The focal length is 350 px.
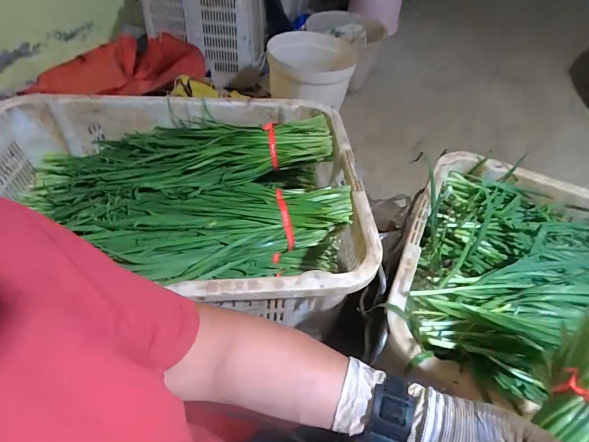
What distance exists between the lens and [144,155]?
69.7cm

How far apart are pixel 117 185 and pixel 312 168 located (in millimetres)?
405

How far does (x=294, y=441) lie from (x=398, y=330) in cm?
18.7

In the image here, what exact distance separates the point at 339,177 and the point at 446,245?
241mm

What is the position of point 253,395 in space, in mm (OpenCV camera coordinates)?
(-38, 160, 325)

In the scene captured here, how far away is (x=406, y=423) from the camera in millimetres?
307

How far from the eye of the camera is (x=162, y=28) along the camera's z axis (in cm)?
116.8

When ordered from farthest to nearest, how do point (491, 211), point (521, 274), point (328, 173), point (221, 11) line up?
point (221, 11) > point (328, 173) > point (491, 211) > point (521, 274)

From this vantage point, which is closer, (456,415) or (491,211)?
(456,415)

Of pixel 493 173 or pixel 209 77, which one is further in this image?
pixel 209 77

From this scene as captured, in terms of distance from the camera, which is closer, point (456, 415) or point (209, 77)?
point (456, 415)

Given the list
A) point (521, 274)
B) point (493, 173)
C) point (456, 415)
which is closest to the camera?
point (456, 415)

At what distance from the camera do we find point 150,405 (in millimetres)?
219

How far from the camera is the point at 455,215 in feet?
2.069

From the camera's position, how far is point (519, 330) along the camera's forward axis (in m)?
0.450

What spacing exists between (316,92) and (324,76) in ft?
0.201

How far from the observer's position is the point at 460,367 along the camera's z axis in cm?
42.8

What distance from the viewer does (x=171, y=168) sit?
675 mm

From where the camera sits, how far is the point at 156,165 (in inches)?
26.44

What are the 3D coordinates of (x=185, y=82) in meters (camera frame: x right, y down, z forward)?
(-0.333, -0.424, 1.087)

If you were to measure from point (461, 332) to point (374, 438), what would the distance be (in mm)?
207

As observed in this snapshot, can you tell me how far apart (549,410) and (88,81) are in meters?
1.500

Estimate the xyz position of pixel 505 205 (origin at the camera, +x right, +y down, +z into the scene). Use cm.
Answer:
(39.2, -2.9, 65.8)
